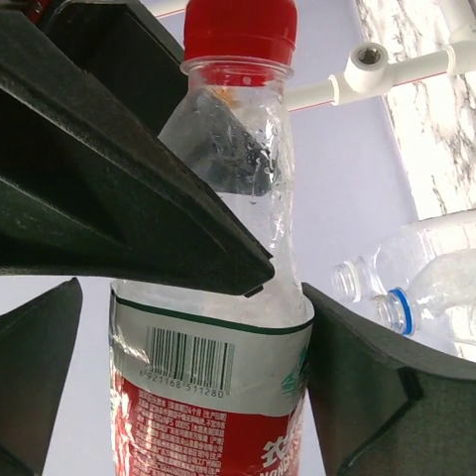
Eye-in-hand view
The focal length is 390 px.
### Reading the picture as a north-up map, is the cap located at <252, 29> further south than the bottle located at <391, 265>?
no

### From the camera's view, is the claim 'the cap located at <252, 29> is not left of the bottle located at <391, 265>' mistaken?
yes

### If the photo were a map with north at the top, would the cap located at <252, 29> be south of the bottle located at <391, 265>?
no

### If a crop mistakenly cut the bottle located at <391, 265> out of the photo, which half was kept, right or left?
left

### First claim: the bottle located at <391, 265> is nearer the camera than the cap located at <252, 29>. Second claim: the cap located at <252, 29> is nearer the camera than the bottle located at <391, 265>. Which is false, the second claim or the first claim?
the first claim

